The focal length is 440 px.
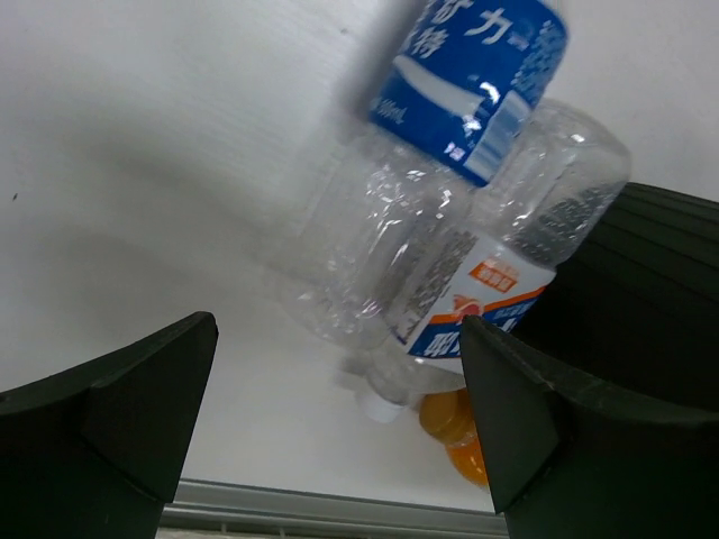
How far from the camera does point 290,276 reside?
0.25 m

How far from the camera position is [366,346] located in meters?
0.29

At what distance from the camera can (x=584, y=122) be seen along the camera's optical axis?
0.658 ft

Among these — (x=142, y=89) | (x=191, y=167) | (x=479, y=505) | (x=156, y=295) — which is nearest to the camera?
(x=142, y=89)

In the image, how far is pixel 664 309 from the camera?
0.20m

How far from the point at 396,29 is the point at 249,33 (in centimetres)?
6.7

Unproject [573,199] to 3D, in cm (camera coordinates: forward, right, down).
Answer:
(20.7, 10.5, -3.5)

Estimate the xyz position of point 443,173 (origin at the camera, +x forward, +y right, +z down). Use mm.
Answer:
(231, 48, -52)

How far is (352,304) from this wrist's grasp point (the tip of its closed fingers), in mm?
125

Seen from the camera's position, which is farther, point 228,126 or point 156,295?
point 156,295

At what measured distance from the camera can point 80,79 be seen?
0.18m

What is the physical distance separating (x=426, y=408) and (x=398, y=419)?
0.089ft

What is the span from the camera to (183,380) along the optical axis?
0.404ft

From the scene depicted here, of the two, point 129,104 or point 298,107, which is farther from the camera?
point 298,107

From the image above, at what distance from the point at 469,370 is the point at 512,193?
102 mm

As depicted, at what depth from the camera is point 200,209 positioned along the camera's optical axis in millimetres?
219

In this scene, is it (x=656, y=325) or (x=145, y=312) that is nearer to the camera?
(x=656, y=325)

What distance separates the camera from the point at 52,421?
7.0cm

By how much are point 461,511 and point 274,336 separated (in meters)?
0.30

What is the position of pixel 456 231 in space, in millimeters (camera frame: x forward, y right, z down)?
(219, 52, -21)

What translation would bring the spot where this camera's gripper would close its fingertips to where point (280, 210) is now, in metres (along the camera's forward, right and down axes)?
(0.082, -0.032, -0.050)

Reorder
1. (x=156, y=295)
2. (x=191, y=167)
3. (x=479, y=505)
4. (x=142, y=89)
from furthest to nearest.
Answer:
1. (x=479, y=505)
2. (x=156, y=295)
3. (x=191, y=167)
4. (x=142, y=89)

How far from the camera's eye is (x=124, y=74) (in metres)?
0.18

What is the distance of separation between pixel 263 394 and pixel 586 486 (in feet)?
0.80

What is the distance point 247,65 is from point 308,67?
1.08 inches

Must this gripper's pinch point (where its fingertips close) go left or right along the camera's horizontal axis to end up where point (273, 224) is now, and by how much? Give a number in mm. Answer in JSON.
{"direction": "left", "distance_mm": 36}

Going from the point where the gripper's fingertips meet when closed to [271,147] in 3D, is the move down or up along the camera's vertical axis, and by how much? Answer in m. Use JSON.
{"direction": "up", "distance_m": 0.078}
